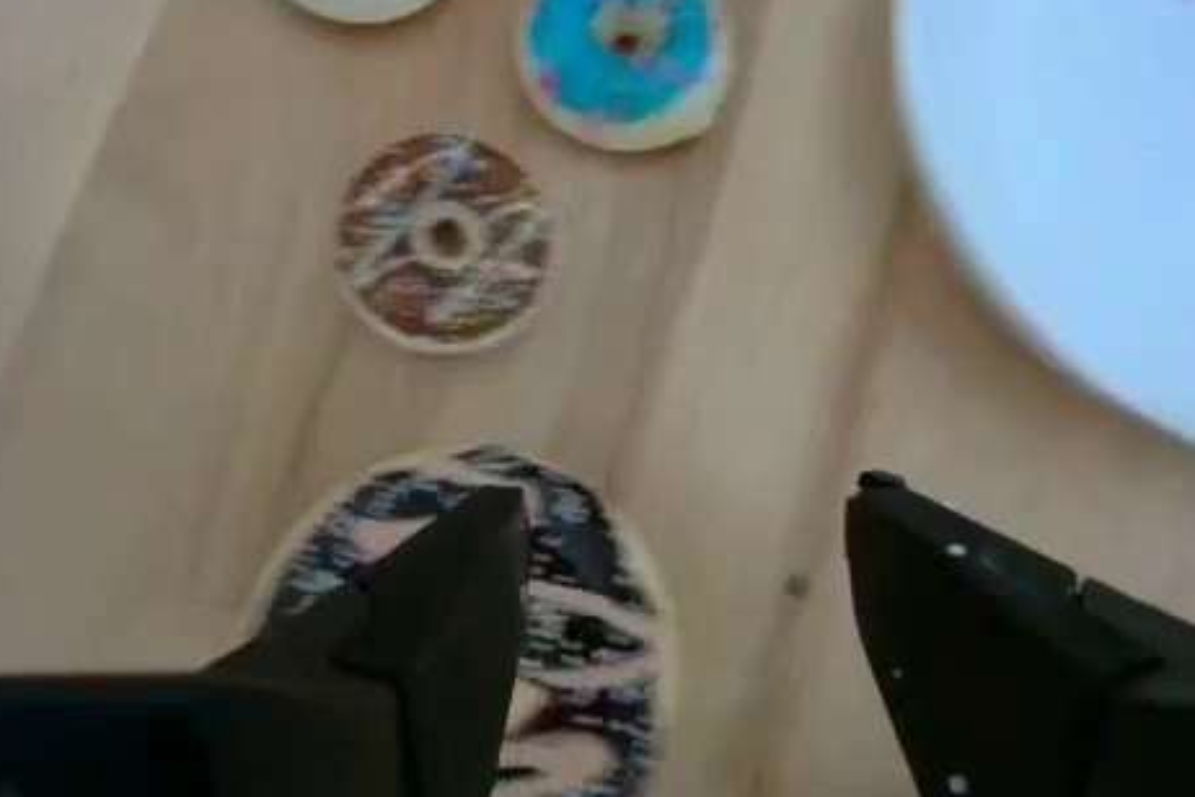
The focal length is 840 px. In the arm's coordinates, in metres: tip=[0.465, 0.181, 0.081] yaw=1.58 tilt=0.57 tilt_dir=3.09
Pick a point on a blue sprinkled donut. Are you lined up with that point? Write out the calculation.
Blue sprinkled donut: pixel (622, 42)
Going straight down, the gripper lands at: (641, 520)
Offset right in the image ~ -0.006 m
Offset up in the image ~ 0.101 m
Image right, in the arm's axes = (cos(yaw), sin(yaw)) = (cos(1.58), sin(1.58)) = (-0.009, 1.000)
Image up, in the arm's axes = (-sin(yaw), cos(yaw)) = (-1.000, -0.009)
Move = offset right * image right + offset up * image up = -0.006 * (-0.009, 1.000) + 0.101 * (-1.000, -0.009) = (-0.101, -0.007) m
Target = tip + move = (0.465, 0.181) + (-0.101, -0.007) = (0.364, 0.174) m
Distance to move = sqrt((-0.101)**2 + (-0.007)**2) = 0.101 m
Lined up (within 0.02 m)? 0.101 >= 0.02, so no
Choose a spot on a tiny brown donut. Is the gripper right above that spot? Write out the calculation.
Tiny brown donut: pixel (443, 216)
Going straight down, the gripper lands at: (641, 520)
Offset right in the image ~ -0.042 m
Offset up in the image ~ 0.060 m
Image right, in the arm's axes = (cos(yaw), sin(yaw)) = (cos(1.58), sin(1.58)) = (-0.009, 1.000)
Image up, in the arm's axes = (-sin(yaw), cos(yaw)) = (-1.000, -0.009)
Move = offset right * image right + offset up * image up = -0.042 * (-0.009, 1.000) + 0.060 * (-1.000, -0.009) = (-0.060, -0.043) m
Target = tip + move = (0.465, 0.181) + (-0.060, -0.043) = (0.405, 0.138) m
Distance to move = sqrt((-0.060)**2 + (-0.043)**2) = 0.074 m
Lined up (within 0.02 m)? 0.074 >= 0.02, so no
